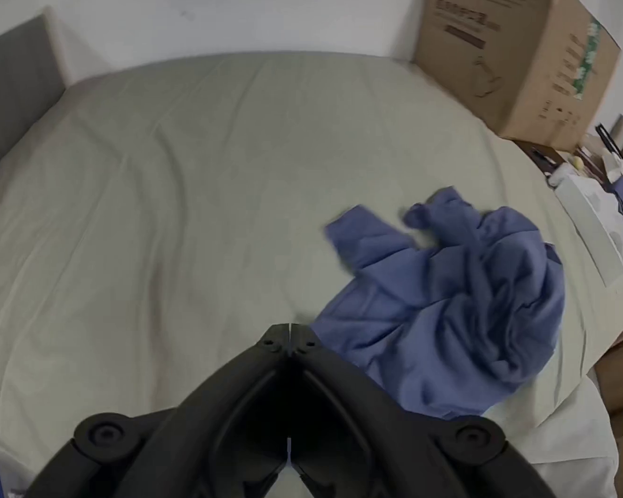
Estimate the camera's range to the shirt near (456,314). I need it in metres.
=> 0.285 m
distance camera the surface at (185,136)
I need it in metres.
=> 0.443 m
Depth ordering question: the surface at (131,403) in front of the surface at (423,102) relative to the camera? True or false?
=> true
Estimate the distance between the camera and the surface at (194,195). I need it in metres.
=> 0.361 m
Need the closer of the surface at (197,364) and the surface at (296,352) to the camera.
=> the surface at (296,352)
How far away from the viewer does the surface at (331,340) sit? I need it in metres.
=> 0.267 m
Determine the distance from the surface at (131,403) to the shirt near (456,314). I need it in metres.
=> 0.365 m
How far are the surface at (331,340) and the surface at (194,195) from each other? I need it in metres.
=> 0.273 m
